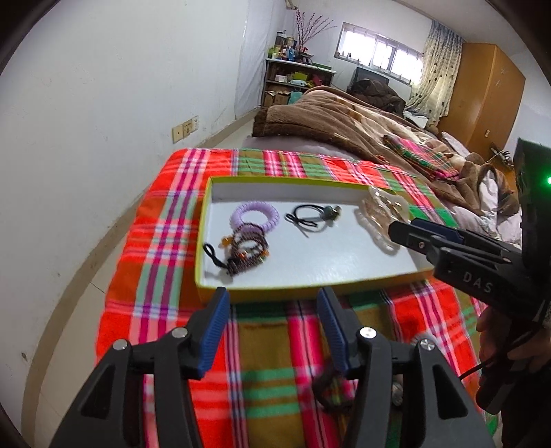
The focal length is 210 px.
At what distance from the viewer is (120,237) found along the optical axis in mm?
776

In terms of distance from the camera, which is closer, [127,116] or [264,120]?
[264,120]

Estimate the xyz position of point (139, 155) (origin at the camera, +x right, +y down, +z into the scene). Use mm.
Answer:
(-589, -356, 752)

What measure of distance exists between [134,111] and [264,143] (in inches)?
24.53

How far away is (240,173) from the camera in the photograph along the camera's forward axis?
30.5cm

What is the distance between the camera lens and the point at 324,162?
372 mm

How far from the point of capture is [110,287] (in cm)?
16.1

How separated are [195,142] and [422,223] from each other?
51.52 inches

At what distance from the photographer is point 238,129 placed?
170.0cm

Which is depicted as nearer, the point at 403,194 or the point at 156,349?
the point at 156,349

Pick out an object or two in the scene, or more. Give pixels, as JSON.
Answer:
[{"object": "black tie", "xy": [310, 217]}, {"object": "coil tie", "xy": [256, 216]}]

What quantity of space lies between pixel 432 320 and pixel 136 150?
105.4 cm

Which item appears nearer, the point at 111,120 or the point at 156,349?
the point at 156,349

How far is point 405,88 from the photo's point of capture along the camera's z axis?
1.702 m

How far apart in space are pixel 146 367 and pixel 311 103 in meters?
0.899

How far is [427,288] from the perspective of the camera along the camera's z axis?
0.706 feet

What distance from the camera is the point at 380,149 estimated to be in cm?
60.2

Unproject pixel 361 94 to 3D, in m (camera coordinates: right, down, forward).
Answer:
(0.955, -1.525, 1.755)
